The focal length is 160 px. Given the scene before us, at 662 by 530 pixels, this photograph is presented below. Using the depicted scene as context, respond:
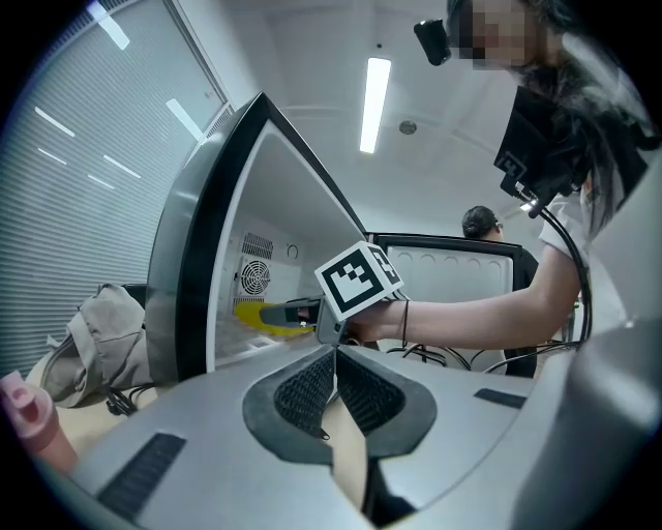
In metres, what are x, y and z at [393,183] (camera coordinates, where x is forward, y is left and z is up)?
(2.558, -1.110, 1.494)

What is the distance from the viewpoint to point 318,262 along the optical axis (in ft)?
1.56

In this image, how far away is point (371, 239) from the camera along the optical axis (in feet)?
1.39

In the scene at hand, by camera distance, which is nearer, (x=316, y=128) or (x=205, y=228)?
(x=205, y=228)

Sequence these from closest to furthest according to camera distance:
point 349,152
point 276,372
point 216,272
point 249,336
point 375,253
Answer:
point 276,372
point 216,272
point 375,253
point 249,336
point 349,152

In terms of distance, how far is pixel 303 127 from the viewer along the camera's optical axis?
6.593 feet

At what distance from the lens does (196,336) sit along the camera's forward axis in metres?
0.08

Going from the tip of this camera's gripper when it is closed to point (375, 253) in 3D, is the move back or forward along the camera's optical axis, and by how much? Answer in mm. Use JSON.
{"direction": "forward", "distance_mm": 65}

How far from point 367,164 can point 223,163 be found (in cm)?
314.2

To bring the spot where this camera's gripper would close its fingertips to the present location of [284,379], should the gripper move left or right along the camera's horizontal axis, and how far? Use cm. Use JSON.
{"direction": "left", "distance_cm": 3.0}

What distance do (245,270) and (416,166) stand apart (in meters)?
3.20

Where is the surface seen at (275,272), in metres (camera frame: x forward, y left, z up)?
(0.405, 0.153, -0.020)

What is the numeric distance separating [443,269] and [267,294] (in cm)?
45.0

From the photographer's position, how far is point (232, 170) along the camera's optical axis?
0.303 feet

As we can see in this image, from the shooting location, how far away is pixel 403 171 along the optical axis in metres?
2.49

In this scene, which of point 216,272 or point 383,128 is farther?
point 383,128

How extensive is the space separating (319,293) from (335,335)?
0.988 feet

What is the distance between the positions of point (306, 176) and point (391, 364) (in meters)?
0.21

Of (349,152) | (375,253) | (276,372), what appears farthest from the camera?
(349,152)

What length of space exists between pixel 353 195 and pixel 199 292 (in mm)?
3009

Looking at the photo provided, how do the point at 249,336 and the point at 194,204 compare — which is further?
the point at 249,336

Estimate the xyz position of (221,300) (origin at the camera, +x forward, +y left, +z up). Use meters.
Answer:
(0.277, 0.227, -0.072)

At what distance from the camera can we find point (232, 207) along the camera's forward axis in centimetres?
9.8

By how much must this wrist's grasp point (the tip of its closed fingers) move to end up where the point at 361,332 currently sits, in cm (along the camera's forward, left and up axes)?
(10.5, -3.4, -4.5)

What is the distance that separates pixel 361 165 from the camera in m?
2.60

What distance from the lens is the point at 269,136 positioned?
11.7 cm

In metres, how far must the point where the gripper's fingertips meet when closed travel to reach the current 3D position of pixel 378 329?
0.12
